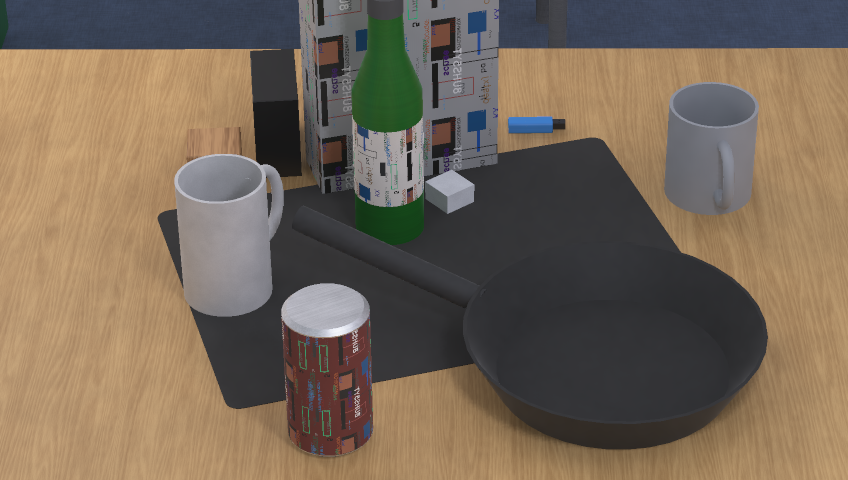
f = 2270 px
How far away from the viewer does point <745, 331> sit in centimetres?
About 181 cm.
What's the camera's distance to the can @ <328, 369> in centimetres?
The can @ <328, 369> sits about 168 cm away.
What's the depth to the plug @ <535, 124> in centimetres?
It's roughly 211 cm from the lens.
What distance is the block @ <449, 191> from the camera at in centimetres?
The block @ <449, 191> sits about 200 cm away.
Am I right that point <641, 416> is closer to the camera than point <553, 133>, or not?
Yes
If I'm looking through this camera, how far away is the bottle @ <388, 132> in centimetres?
Depth: 190 cm.
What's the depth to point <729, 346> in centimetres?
183 cm, roughly.
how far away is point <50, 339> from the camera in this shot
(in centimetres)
It's roughly 186 cm from the lens.
